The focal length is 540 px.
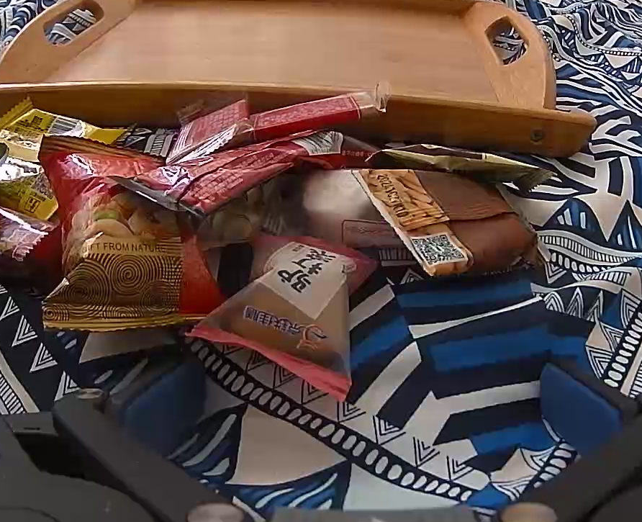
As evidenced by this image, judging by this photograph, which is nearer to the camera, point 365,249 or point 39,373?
point 39,373

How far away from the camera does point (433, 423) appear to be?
139 mm

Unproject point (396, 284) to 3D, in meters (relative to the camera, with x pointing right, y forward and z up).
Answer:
(0.025, 0.179, -0.008)

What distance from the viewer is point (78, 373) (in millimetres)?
153

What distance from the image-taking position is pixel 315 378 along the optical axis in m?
0.14

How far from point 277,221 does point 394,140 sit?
0.10 metres

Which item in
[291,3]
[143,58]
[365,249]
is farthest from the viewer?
[291,3]

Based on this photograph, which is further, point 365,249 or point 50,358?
point 365,249

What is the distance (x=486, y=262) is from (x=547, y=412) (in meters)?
0.06

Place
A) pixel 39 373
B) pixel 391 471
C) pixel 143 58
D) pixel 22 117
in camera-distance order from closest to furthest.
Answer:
pixel 391 471 → pixel 39 373 → pixel 22 117 → pixel 143 58

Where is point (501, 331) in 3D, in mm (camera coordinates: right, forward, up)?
(54, 156, -22)

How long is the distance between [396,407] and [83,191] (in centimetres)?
11.7

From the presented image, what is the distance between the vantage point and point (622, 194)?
0.22m

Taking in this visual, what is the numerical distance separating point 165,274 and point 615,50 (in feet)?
1.42

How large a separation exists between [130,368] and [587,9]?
0.51m

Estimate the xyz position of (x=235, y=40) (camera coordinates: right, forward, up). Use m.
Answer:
(-0.063, 0.359, 0.156)

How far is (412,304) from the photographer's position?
6.73 inches

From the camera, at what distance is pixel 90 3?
0.39 metres

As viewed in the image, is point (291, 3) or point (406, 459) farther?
point (291, 3)

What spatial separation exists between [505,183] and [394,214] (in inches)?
2.47

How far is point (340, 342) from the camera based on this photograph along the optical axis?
0.479ft

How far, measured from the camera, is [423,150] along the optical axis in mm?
206

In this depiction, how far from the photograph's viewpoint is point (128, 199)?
158 millimetres
